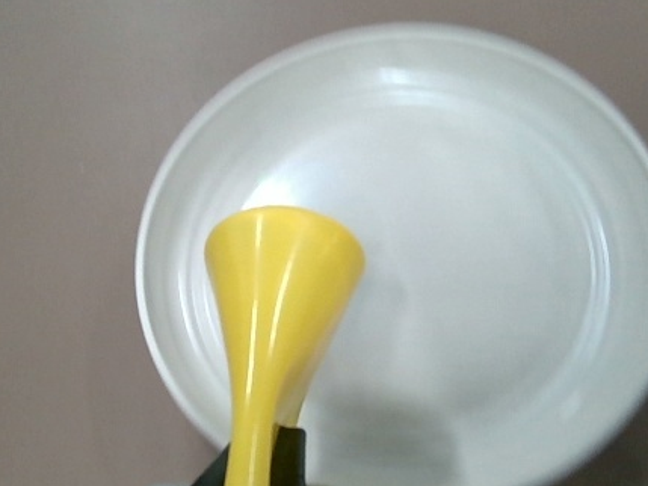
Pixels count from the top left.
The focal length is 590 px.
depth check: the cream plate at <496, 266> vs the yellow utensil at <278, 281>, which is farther The cream plate
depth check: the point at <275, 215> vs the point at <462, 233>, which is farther The point at <462, 233>
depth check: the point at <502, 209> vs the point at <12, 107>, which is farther The point at <12, 107>
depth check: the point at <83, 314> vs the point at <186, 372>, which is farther The point at <83, 314>
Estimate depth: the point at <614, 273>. About 0.212m
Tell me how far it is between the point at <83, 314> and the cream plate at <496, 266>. About 0.177m
